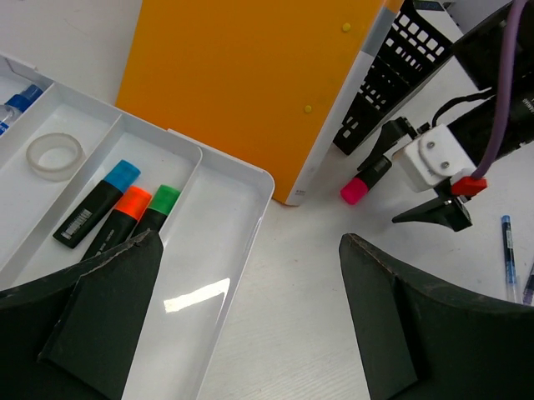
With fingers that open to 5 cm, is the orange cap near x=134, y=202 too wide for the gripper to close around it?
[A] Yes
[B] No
[B] No
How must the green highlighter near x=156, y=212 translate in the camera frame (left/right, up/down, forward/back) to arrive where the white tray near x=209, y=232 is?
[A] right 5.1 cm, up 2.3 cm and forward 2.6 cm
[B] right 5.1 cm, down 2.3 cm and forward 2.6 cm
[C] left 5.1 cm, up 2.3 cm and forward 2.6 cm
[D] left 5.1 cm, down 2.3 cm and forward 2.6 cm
[B] right 5.1 cm, down 2.3 cm and forward 2.6 cm
